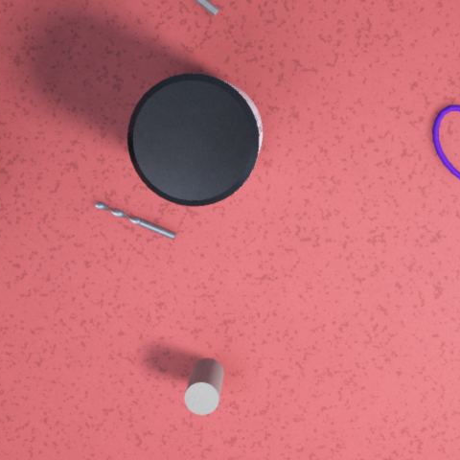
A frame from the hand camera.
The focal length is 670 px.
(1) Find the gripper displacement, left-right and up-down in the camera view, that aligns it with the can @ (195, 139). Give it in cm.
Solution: 3.0 left, 3.0 up
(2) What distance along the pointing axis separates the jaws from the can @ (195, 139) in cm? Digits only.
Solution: 28.3
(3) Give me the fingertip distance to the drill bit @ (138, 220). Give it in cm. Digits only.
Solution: 40.0
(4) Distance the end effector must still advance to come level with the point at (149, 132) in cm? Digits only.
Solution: 28.4
